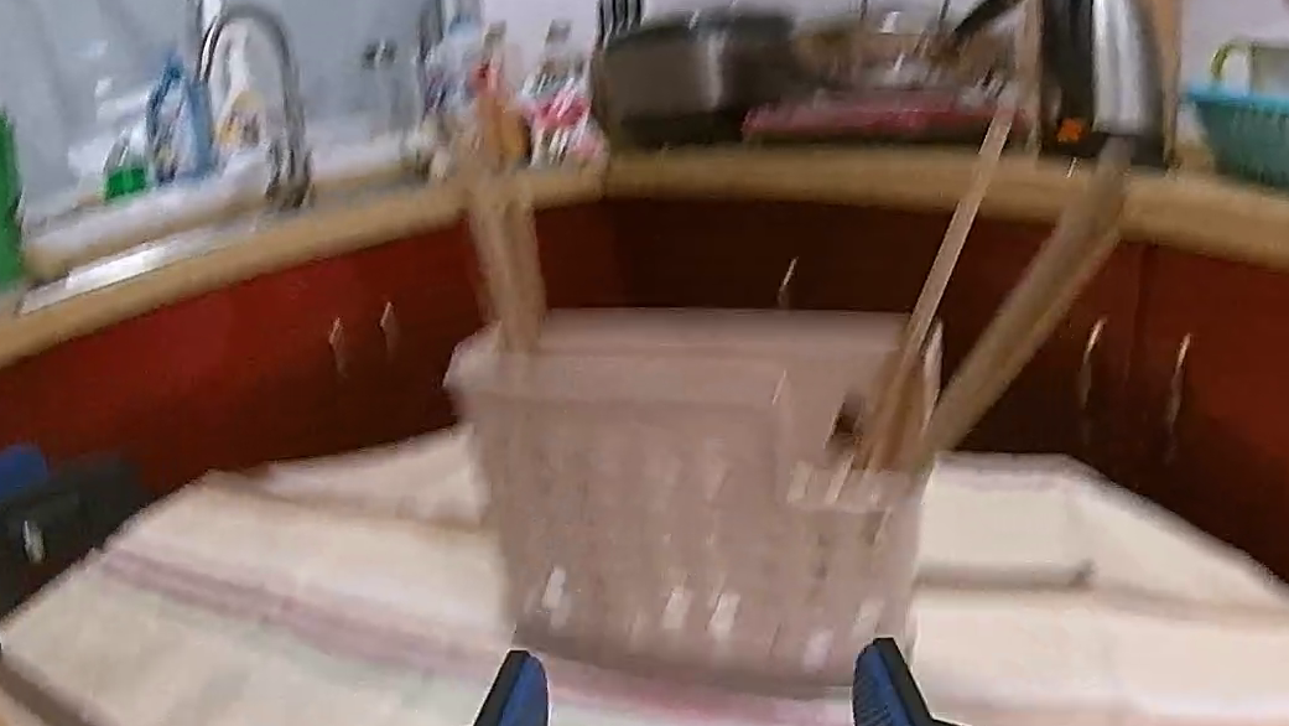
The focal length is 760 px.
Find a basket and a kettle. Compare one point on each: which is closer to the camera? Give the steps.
Basket: pixel (670, 511), depth ~ 28.2 cm
Kettle: pixel (1097, 30), depth ~ 58.3 cm
Compare the depths: 28.2 < 58.3
Closer: basket
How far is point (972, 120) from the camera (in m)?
0.828
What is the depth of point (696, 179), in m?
0.864
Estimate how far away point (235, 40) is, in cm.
104.3
